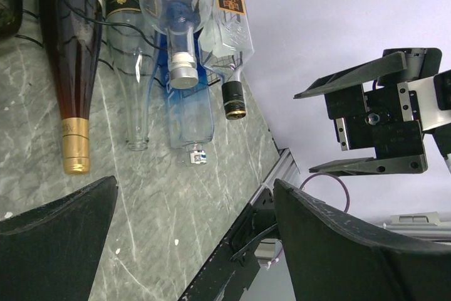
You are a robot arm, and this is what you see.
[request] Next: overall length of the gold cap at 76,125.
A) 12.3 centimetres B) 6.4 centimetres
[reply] B
